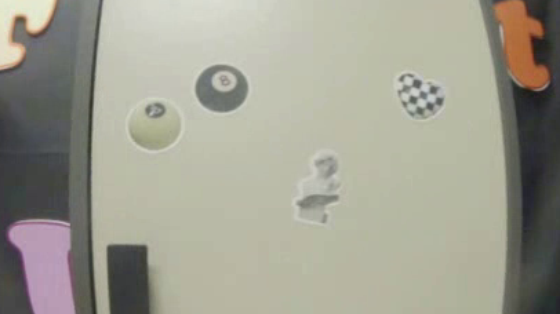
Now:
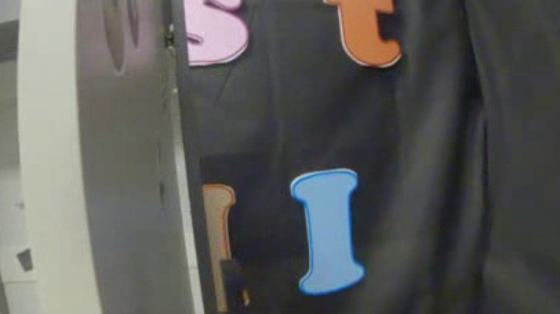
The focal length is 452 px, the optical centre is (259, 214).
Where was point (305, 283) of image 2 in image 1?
hidden
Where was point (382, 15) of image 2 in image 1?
[535, 40]
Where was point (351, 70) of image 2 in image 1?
[509, 91]
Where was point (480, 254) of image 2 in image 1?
out of view
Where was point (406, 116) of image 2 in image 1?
[551, 142]
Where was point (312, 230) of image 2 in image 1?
hidden
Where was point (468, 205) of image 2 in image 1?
out of view
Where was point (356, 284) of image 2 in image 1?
hidden
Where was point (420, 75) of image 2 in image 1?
out of view
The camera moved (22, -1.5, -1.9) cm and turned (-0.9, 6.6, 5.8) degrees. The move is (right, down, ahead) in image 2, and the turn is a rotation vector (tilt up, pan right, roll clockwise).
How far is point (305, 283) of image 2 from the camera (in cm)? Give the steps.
Match in image 1: hidden, so can't triangulate
Depth ≈ 97.2 cm
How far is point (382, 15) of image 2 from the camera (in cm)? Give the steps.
Match in image 1: (535, 40)
Lens distortion: too large to triangulate
Depth ≈ 99.7 cm
